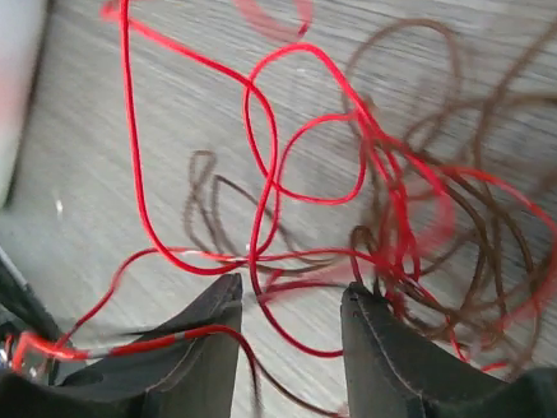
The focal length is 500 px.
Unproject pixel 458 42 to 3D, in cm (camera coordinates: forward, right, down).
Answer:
(14.2, 5.1, -4.8)

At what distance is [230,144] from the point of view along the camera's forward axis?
0.715 ft

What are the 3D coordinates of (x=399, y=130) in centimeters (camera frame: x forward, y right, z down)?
(15.9, 3.9, -2.5)

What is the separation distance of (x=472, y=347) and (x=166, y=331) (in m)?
0.097

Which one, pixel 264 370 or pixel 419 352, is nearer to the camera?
pixel 419 352

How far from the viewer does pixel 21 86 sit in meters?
0.337

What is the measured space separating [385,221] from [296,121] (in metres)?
0.052

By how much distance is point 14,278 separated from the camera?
442 millimetres

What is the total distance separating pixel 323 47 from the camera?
17.6cm

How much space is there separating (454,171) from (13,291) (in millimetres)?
408

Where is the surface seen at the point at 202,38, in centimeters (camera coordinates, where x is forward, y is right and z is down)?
(22.2, -3.3, -7.4)

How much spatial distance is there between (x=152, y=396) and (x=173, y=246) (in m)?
0.201

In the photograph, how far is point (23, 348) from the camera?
42.1 centimetres

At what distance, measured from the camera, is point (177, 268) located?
259 millimetres

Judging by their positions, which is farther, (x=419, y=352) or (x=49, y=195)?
(x=49, y=195)

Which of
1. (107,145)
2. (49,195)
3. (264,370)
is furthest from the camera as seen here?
(49,195)

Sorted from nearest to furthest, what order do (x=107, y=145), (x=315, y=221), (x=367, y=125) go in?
(x=367, y=125) → (x=315, y=221) → (x=107, y=145)

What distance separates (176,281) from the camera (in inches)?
10.30

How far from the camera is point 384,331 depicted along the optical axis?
0.100 meters

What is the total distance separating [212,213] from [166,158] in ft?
0.139

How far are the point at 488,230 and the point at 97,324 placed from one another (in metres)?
0.276

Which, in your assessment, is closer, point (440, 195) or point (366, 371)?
point (366, 371)

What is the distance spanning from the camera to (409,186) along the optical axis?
6.26 inches
